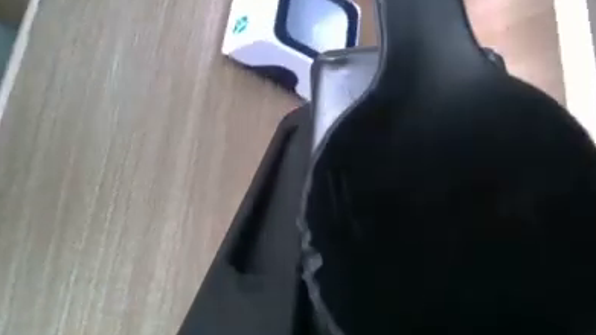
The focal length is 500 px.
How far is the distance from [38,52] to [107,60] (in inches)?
1.71

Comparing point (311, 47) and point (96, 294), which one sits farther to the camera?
point (311, 47)

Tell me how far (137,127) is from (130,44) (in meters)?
0.061

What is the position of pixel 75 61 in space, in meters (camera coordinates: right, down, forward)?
(-0.146, -0.071, 0.343)

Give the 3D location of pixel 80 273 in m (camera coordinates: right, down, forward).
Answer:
(-0.133, 0.065, 0.324)

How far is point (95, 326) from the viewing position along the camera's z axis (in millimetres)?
324

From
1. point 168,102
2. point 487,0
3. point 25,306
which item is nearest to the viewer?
point 25,306

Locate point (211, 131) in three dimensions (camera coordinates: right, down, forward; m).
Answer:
(-0.068, -0.029, 0.408)

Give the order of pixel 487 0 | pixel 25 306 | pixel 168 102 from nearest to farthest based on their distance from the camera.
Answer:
pixel 25 306 → pixel 168 102 → pixel 487 0

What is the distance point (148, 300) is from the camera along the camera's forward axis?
35.0cm

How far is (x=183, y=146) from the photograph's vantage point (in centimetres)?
38.8

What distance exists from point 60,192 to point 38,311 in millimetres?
70

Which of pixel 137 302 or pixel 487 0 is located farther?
pixel 487 0

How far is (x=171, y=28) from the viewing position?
398 mm

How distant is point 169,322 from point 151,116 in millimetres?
146

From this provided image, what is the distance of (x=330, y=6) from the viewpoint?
0.449m

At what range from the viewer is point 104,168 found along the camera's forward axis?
0.345 meters

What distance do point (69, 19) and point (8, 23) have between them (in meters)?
0.745

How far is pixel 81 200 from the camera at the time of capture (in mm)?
332

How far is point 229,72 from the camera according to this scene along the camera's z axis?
1.414 ft

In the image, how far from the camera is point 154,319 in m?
0.351

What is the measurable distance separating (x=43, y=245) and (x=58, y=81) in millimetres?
104

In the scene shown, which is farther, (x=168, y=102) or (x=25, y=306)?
(x=168, y=102)
